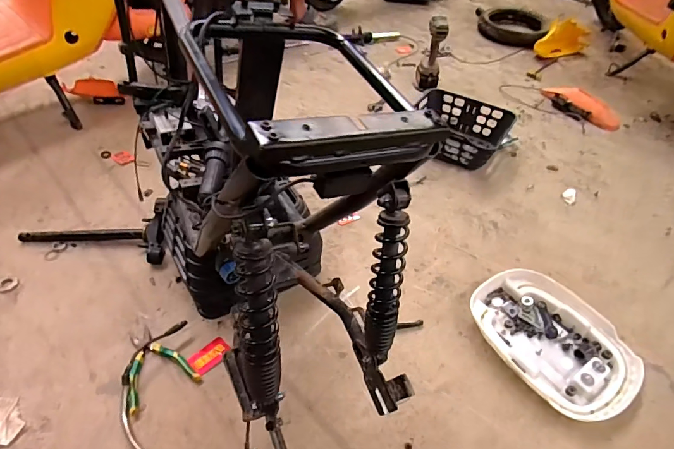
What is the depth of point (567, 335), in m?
0.929
